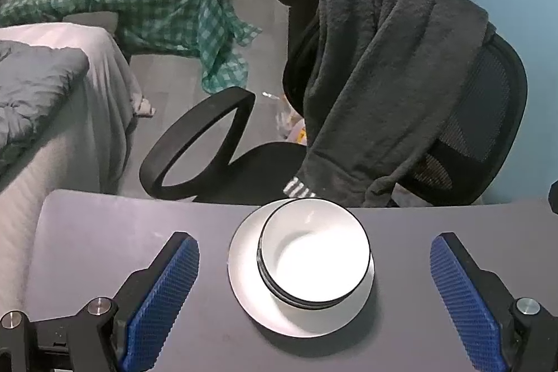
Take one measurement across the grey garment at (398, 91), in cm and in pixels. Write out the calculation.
Real size ≈ 26.2 cm
Opposite edges: (312, 72), (455, 104)
Size in the image = √((455 − 312)² + (104 − 72)²) = 147 px
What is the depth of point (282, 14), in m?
1.782
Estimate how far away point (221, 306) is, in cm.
37.0
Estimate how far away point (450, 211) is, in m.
0.503
